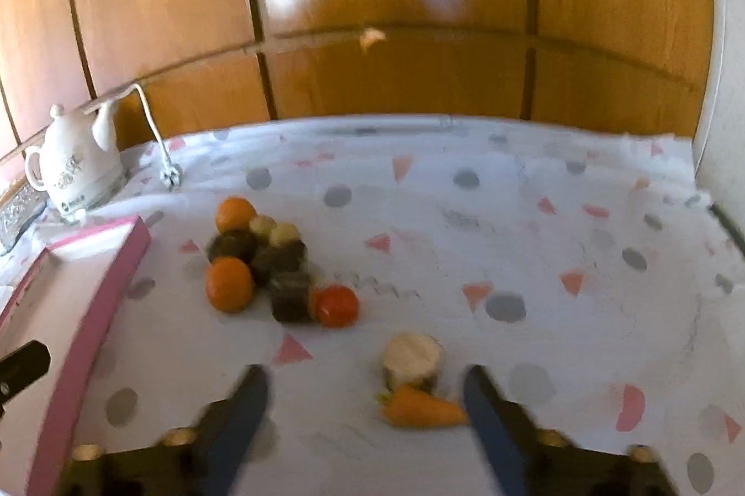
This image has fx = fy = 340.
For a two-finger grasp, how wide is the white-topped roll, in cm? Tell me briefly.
The white-topped roll: about 3.3 cm.
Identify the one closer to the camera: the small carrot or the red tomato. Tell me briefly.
The small carrot is closer.
